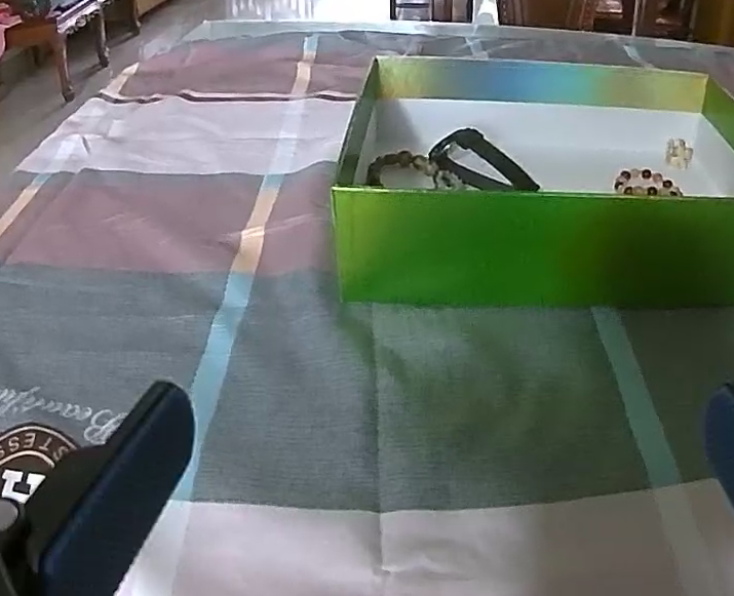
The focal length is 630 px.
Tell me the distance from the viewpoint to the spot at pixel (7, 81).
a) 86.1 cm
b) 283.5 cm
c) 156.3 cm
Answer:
b
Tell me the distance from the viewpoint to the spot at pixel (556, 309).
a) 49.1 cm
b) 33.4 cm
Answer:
b
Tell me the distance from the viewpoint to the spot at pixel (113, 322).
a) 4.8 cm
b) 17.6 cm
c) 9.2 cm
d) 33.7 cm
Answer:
d
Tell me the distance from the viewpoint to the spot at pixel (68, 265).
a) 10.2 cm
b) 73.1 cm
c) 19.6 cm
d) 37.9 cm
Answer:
d
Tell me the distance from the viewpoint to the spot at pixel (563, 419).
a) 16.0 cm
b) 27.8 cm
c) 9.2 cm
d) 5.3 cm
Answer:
b
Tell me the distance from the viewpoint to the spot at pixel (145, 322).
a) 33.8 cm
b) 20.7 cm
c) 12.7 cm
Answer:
a
